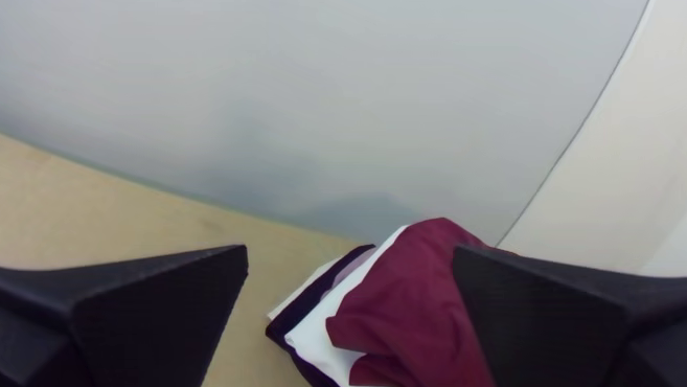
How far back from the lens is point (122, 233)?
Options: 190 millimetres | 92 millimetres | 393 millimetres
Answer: 393 millimetres
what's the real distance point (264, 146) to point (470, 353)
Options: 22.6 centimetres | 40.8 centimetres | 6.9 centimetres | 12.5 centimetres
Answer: 40.8 centimetres
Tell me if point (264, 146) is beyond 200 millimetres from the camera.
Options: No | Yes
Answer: Yes
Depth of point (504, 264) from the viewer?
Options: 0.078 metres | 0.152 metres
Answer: 0.078 metres
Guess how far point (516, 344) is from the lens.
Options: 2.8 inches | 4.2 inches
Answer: 2.8 inches
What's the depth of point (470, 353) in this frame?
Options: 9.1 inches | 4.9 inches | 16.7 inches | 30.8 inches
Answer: 9.1 inches
